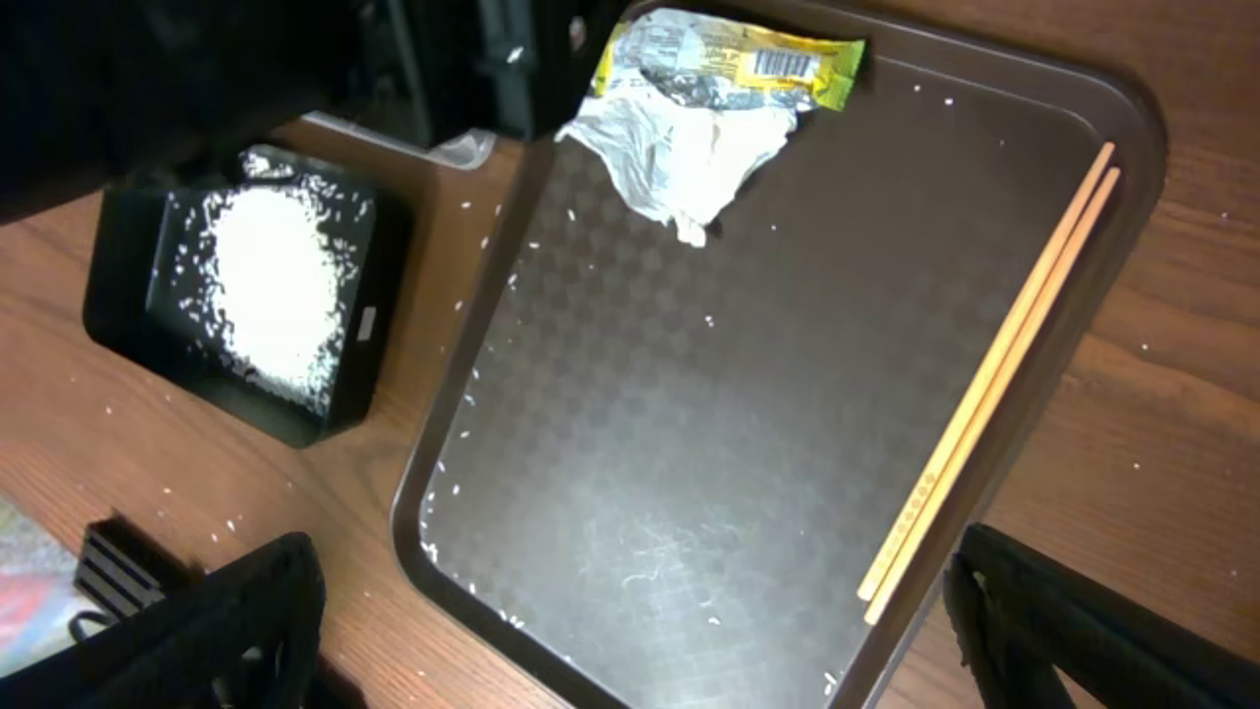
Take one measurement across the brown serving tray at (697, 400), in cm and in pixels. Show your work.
True size ≈ 30.8 cm
Edge pixels: (508, 203), (998, 477)
Size in pixels = √((998 − 508)² + (477 − 203)²) = 561 px
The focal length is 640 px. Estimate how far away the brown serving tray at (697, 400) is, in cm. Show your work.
Depth = focal length × true size / size in pixels = 640 × 30.8 / 561 = 35.1 cm
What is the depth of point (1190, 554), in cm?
27.8
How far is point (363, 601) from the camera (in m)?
0.452
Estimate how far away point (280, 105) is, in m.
0.153
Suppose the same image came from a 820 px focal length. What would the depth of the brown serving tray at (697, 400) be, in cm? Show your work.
Depth = focal length × true size / size in pixels = 820 × 30.8 / 561 = 45.0 cm
